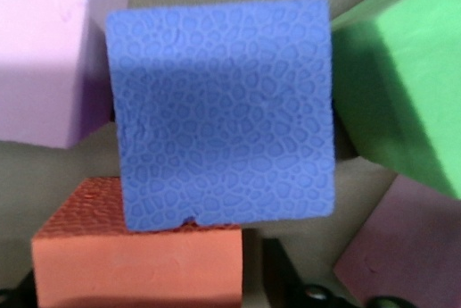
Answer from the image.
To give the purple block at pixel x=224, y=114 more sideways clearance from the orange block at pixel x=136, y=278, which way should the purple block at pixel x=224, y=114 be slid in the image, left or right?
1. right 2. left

1

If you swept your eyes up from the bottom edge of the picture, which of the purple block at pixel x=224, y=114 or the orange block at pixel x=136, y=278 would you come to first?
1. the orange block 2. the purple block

1

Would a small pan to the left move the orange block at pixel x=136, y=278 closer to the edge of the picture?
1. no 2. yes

1

